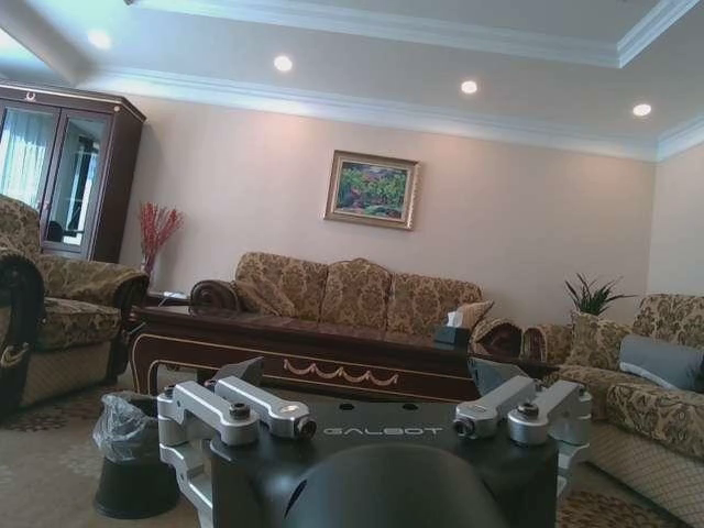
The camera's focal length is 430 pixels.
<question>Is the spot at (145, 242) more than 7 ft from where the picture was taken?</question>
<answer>yes</answer>
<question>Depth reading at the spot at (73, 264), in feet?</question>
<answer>7.8 ft</answer>
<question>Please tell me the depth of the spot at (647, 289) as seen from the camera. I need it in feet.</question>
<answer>12.3 ft</answer>
